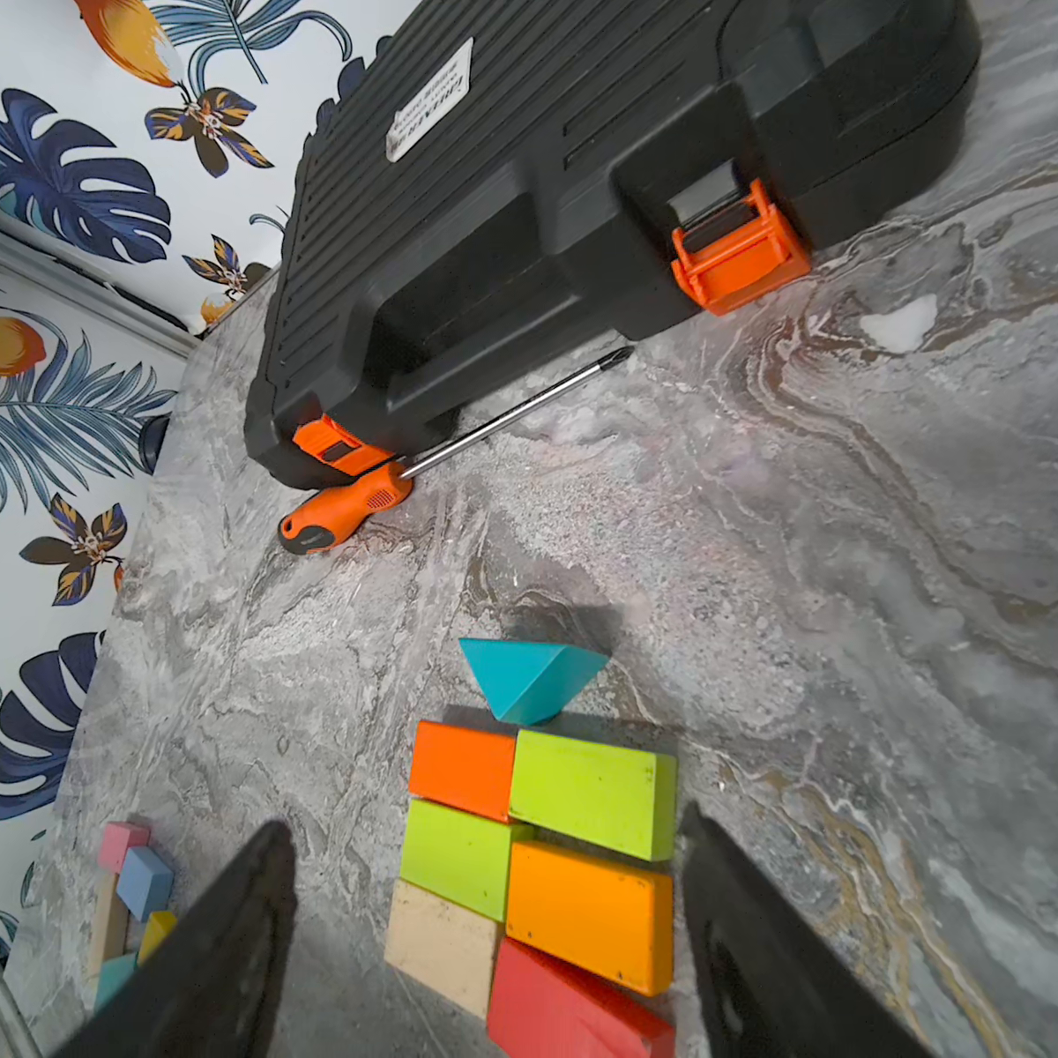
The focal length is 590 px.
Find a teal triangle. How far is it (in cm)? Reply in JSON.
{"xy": [532, 677], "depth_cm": 21.9}
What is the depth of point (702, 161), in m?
0.195
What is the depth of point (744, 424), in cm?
22.4
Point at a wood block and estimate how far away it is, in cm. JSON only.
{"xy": [584, 909], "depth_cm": 19.6}
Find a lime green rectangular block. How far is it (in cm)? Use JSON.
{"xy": [591, 791], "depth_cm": 20.6}
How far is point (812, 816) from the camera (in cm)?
17.2
